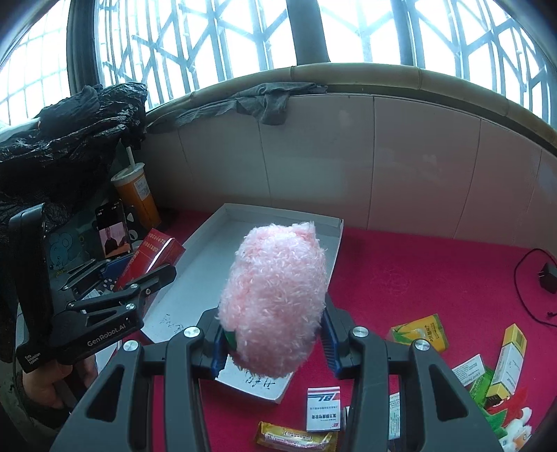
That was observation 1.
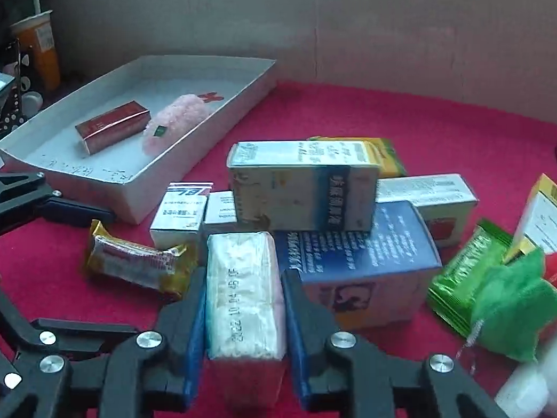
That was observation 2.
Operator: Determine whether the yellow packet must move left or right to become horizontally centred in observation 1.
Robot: Left
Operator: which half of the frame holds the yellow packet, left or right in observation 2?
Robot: Left
